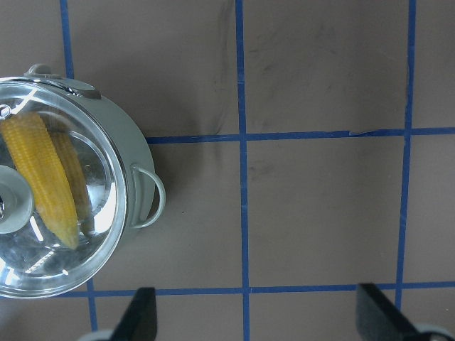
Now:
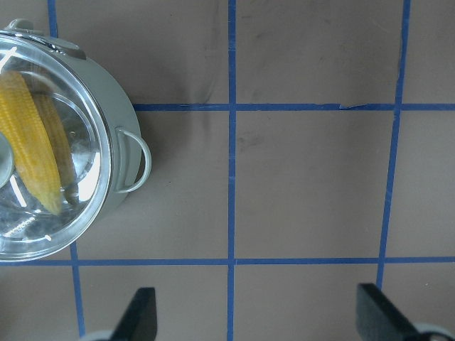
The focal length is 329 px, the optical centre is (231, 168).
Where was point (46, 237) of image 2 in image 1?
[64, 272]
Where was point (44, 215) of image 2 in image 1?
[62, 249]
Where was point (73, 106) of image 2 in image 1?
[89, 143]
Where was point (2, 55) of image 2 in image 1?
[21, 100]
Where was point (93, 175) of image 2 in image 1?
[109, 209]
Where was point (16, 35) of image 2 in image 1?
[35, 81]
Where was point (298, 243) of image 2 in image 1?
[313, 270]
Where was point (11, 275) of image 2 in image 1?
[29, 307]
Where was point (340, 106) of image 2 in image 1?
[349, 133]
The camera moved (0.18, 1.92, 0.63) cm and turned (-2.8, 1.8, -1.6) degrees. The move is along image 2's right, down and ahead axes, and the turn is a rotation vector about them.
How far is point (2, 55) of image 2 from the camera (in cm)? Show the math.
Same point in image 1: (21, 100)
Lens distortion: small
With the camera's turn undone = (21, 100) rotated by (2.8, -1.8, 1.6) degrees = (6, 75)
Parallax in y = 75 - 55 = 20 px
Pixels from centre = 75 - 168 = -93 px
Depth = (focal length × move down - pixels from centre × move ahead) / parallax = (329 × 1.92 - (-93) × 0.63) / 20 = (631.68 - (-58.59)) / 20 = 690.27 / 20 = 34.5 cm
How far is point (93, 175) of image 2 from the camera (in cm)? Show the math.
Same point in image 1: (109, 209)
Lens distortion: small
With the camera's turn undone = (109, 209) rotated by (2.8, -1.8, 1.6) degrees = (97, 190)
Parallax in y = 190 - 175 = 15 px
Pixels from centre = 190 - 168 = 22 px
Depth = (focal length × move down - pixels from centre × move ahead) / parallax = (329 × 1.92 - 22 × 0.63) / 15 = (631.68 - 13.86) / 15 = 617.82 / 15 = 41.2 cm
